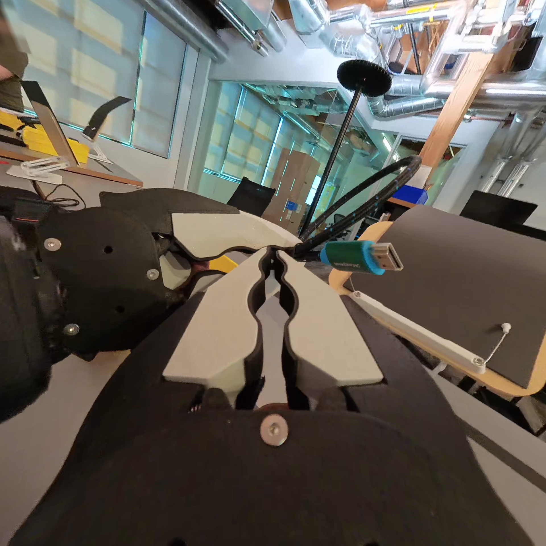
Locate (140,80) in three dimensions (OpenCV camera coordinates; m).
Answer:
(-2.271, -3.307, 3.938)

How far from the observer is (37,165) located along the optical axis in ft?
3.470

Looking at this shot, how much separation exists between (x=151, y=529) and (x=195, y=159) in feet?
18.790

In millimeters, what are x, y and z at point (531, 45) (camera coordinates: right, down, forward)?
(2626, -2320, 2331)

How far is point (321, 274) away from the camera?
2.872 meters

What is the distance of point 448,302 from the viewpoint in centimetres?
39.8

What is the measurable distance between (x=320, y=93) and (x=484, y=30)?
2.433 m

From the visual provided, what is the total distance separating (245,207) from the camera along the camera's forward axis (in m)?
1.413

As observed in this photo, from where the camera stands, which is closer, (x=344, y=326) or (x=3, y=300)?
(x=3, y=300)

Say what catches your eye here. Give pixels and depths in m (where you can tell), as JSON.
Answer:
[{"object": "HDMI plug", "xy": [363, 257], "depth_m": 0.103}, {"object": "thin rod", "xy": [345, 128], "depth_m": 1.788}, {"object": "black braided HDMI cable", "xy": [369, 183]}]

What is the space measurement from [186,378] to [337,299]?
0.199ft

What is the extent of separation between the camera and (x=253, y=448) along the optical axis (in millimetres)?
47

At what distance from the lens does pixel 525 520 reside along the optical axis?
326mm

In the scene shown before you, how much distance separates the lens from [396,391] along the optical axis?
61 mm

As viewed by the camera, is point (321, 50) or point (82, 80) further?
point (82, 80)

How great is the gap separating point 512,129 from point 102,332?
13.570ft

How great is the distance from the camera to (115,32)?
11.390 feet
